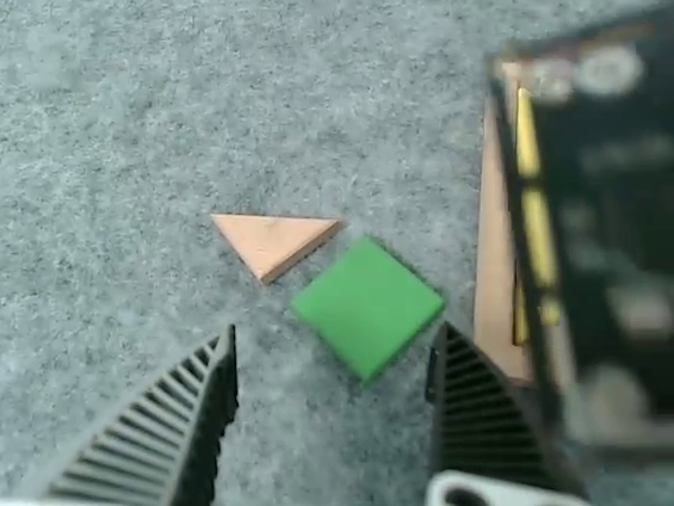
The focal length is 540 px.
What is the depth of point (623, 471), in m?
0.139
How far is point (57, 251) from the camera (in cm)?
21.3
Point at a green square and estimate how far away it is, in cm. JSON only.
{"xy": [366, 306], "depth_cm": 16.5}
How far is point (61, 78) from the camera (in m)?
0.254
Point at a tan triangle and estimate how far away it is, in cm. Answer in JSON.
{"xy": [272, 236], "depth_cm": 18.7}
